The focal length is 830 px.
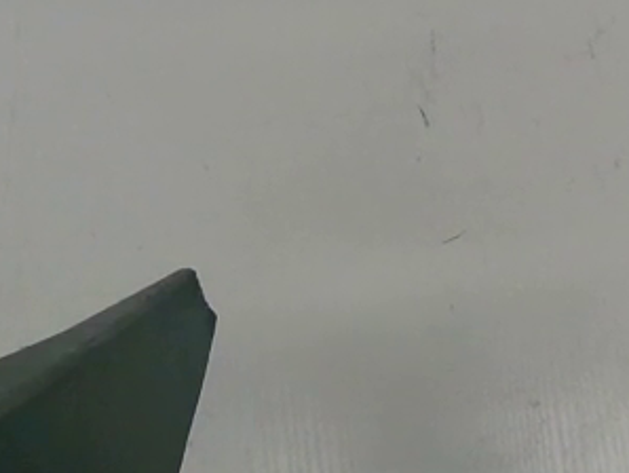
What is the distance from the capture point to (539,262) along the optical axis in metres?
0.408

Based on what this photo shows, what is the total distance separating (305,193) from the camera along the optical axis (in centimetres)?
43.3

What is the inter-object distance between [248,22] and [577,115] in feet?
0.615

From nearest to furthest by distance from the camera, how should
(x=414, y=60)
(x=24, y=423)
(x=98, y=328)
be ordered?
1. (x=24, y=423)
2. (x=98, y=328)
3. (x=414, y=60)

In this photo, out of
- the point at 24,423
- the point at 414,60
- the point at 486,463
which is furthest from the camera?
the point at 414,60

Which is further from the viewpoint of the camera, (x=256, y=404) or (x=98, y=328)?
(x=256, y=404)

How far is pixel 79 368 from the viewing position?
10.4cm

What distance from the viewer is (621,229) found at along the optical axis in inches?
15.98

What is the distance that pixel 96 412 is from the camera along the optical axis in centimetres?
10.9

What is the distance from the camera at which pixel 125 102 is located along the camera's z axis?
458mm

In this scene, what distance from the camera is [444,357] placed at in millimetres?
403

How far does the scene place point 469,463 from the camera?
1.281 feet

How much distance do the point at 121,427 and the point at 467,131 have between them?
340mm

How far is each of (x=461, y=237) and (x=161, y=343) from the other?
0.995 feet

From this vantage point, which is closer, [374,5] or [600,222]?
[600,222]

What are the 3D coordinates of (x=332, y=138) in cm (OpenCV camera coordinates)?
(1.0, -5.2, 43.8)

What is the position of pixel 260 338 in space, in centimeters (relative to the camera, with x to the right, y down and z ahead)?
(-2.5, 5.0, 41.8)

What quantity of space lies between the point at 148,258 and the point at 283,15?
149 mm

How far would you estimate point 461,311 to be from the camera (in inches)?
16.04

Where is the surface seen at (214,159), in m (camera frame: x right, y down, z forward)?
(-0.051, -0.041, 0.443)

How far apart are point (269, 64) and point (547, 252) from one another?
7.10 inches

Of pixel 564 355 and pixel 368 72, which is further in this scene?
pixel 368 72

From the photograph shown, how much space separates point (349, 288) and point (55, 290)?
146 mm
